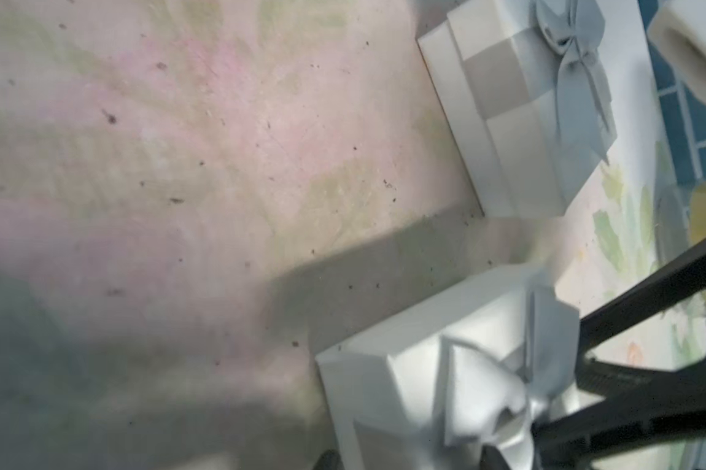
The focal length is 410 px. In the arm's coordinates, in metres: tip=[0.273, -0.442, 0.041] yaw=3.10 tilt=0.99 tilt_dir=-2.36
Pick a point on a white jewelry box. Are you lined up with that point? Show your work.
White jewelry box: pixel (393, 437)
Spot straight below the gripper: (409, 454)
Error right in the picture: about -0.005 m
Error up in the picture: about 0.005 m
Picture right, in the arm's axes = (cos(yaw), sin(yaw)) = (cos(3.10), sin(3.10)) = (-0.999, 0.042)
Picture up, in the arm's axes = (-sin(yaw), cos(yaw)) = (-0.042, -0.999)
Move = error right * picture right + error up * picture up = -0.005 * (-0.999, 0.042) + 0.005 * (-0.042, -0.999) = (0.005, -0.005) m
Target = tip + move = (0.273, -0.442) + (0.005, -0.005) = (0.278, -0.447) m
Length of the move = sqrt(0.005^2 + (-0.005)^2) = 0.007 m
Lined up (within 0.02 m)? 0.007 < 0.02, so yes
